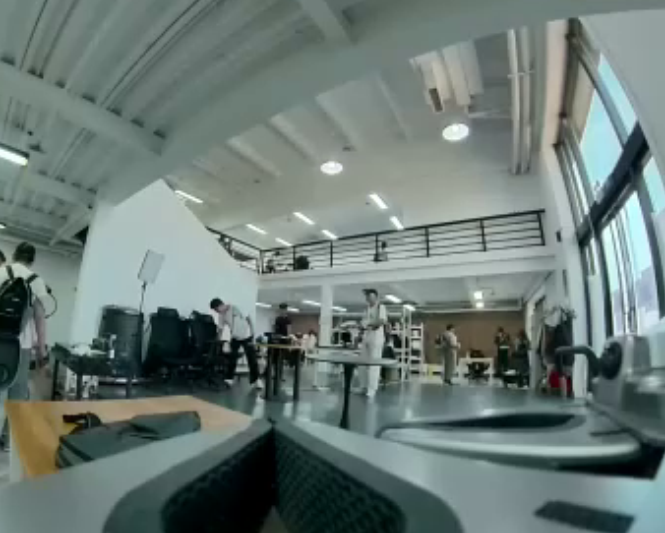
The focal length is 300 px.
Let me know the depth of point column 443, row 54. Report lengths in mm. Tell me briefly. The range from the camera to point column 443, row 54 is 4089 millimeters.
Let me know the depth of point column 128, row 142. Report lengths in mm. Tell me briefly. The range from the camera to point column 128, row 142 is 2099 millimeters.
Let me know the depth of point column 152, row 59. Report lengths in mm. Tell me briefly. The range from the camera to point column 152, row 59 is 1559 millimeters.
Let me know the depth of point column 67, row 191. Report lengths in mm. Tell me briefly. The range from the camera to point column 67, row 191 is 2966 millimeters.
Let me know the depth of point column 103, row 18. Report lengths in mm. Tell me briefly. The range from the camera to point column 103, row 18 is 1161 millimeters.
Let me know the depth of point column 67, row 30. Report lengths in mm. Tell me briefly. The range from the camera to point column 67, row 30 is 1133 millimeters.
